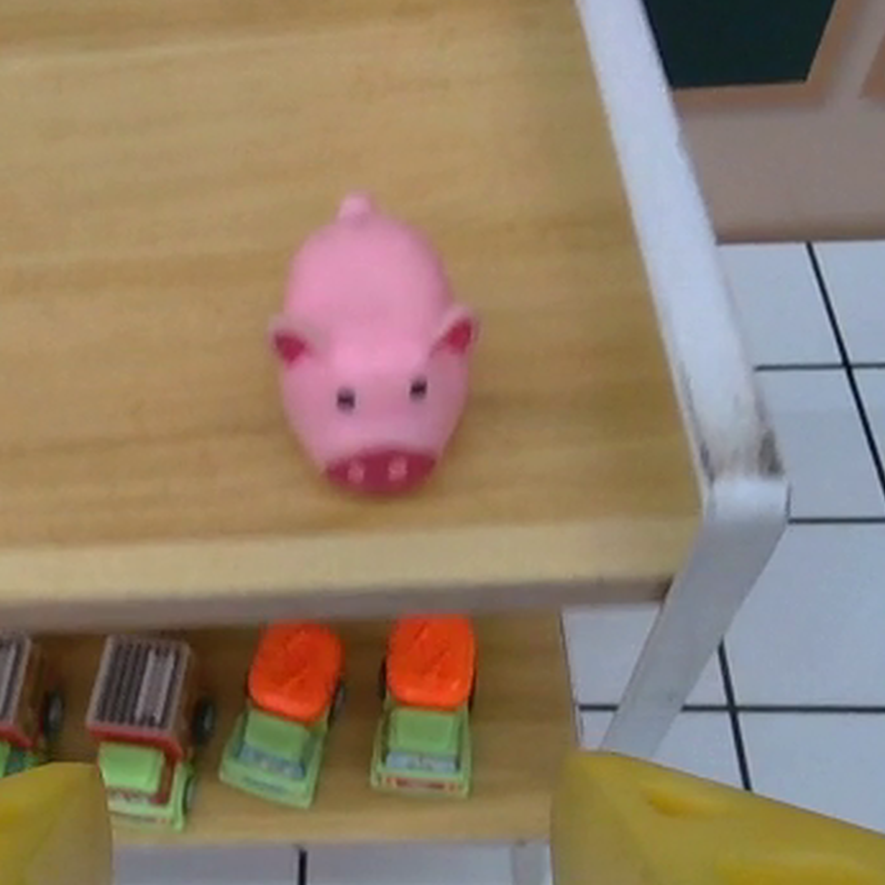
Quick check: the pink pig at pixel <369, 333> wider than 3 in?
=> Nope.
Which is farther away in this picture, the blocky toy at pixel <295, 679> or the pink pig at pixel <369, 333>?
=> The blocky toy.
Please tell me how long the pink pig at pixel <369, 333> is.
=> 4.4 cm.
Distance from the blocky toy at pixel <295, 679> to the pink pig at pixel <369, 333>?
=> 16.6 cm.
